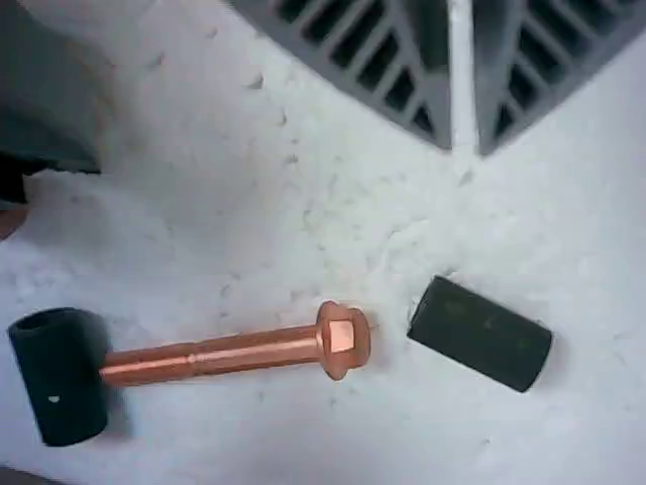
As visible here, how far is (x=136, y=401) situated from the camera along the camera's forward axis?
204 millimetres

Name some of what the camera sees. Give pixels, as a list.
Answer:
- loose black plastic cylinder sleeve [481,331]
- copper-coloured metal hex-head bolt [233,350]
